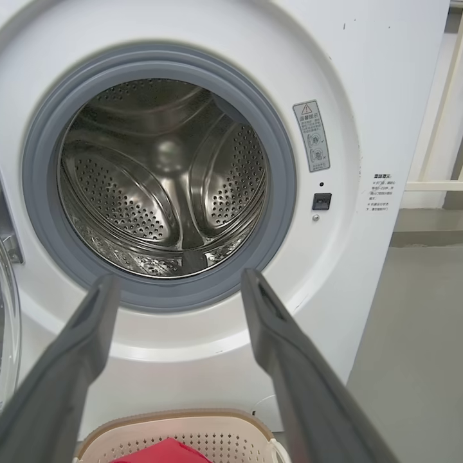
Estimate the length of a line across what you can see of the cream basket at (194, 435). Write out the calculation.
Actual size: about 25.8 cm
Endpoints: (88, 435), (273, 435)
Size in the image = 273 - 88 = 185 px
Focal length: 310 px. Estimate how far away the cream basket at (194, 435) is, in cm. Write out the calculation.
Depth = focal length * actual size / size in the image = 310 * 25.8 / 185 = 43.2 cm
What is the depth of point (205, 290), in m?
0.43
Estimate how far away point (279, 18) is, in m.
0.29
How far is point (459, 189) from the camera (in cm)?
120.3
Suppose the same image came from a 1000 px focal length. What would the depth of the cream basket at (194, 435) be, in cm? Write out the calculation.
Depth = focal length * actual size / size in the image = 1000 * 25.8 / 185 = 139.5 cm
